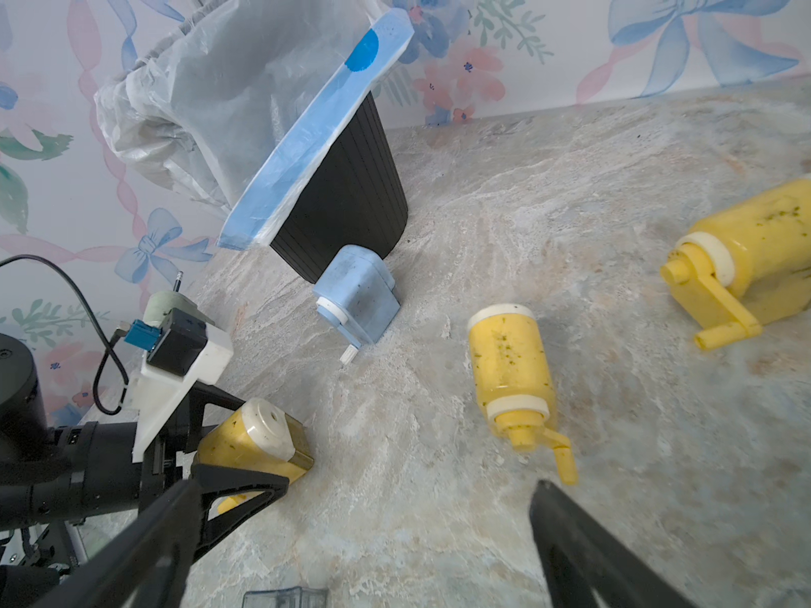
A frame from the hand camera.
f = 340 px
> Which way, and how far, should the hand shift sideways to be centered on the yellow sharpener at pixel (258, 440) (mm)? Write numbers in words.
left by ninety-two millimetres
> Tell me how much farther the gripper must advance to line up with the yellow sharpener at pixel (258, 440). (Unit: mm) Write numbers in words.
one hundred thirty-seven millimetres
